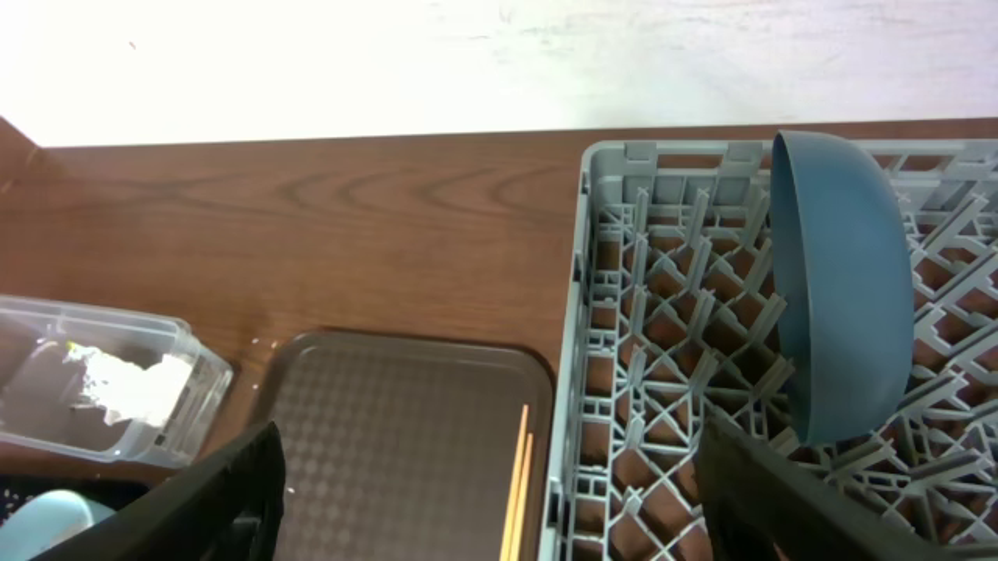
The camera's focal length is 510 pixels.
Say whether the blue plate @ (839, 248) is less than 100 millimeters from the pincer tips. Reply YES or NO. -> NO
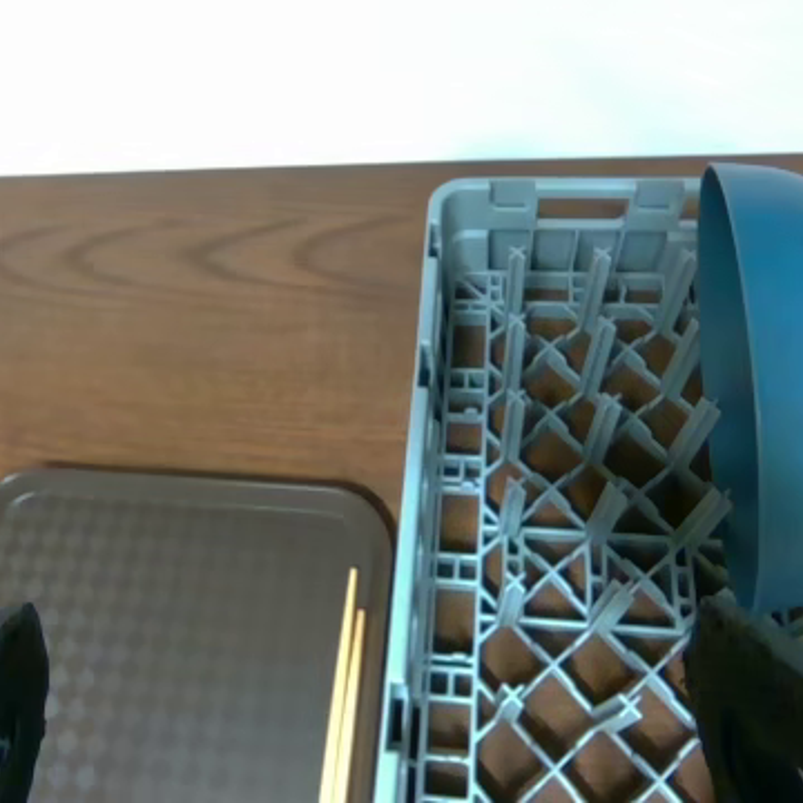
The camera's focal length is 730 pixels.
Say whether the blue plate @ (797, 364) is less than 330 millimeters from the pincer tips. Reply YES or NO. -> YES
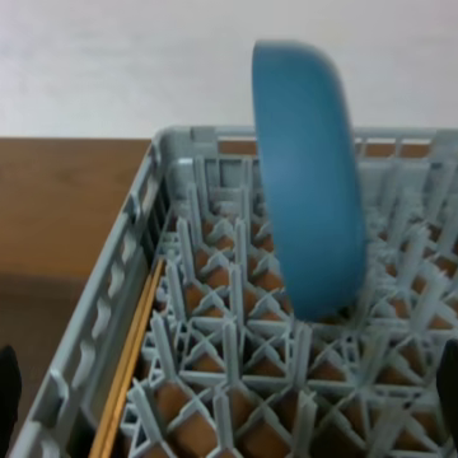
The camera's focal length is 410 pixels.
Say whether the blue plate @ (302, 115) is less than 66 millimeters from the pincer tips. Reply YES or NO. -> NO
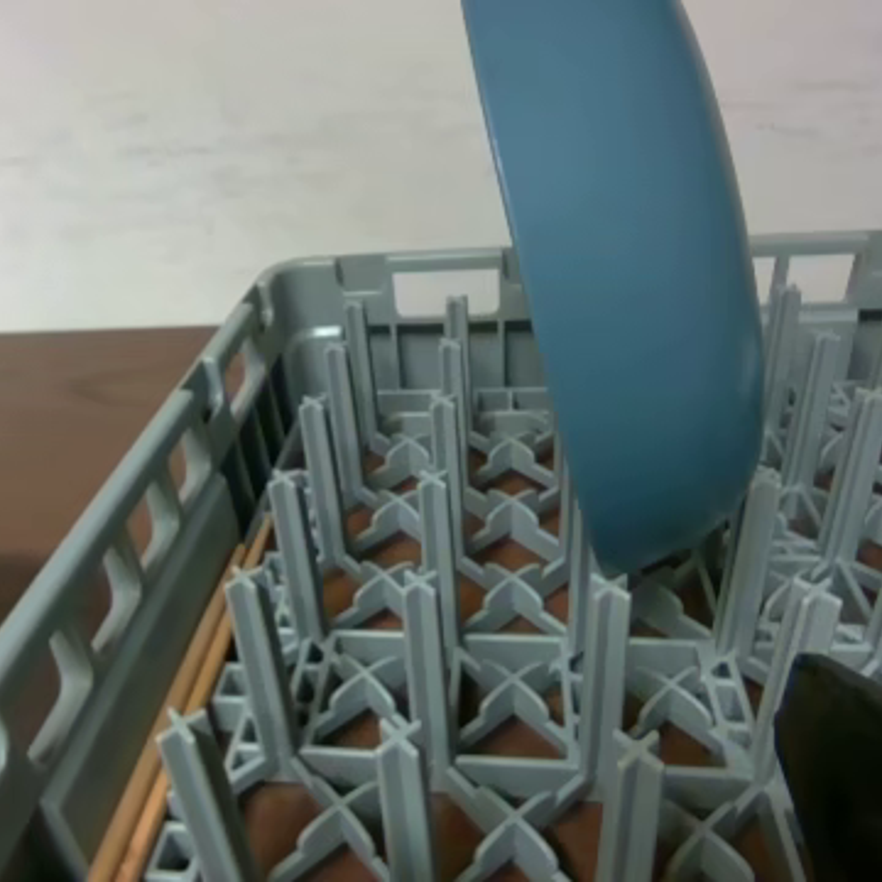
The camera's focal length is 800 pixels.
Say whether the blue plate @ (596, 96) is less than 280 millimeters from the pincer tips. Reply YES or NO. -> YES
